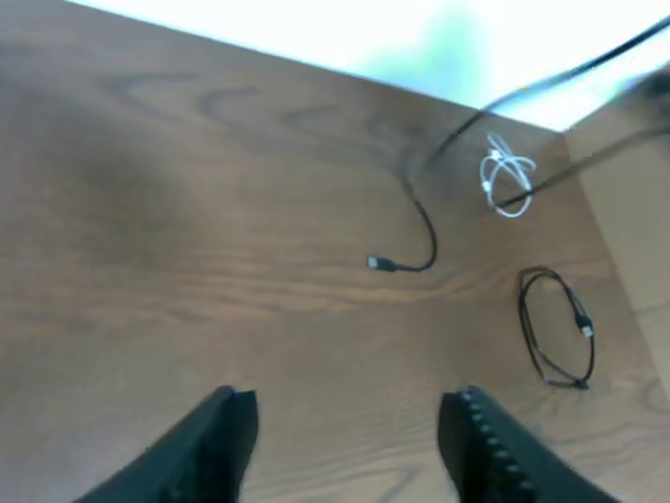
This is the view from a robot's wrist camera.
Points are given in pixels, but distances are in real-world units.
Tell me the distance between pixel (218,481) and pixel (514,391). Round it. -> approx. 0.60 meters
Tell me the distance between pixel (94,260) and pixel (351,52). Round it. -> approx. 0.44 meters
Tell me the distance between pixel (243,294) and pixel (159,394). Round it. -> approx. 0.12 meters
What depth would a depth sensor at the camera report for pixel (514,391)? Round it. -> approx. 0.60 meters
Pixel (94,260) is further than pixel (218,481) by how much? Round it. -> approx. 0.31 meters
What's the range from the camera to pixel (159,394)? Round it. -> approx. 0.38 meters
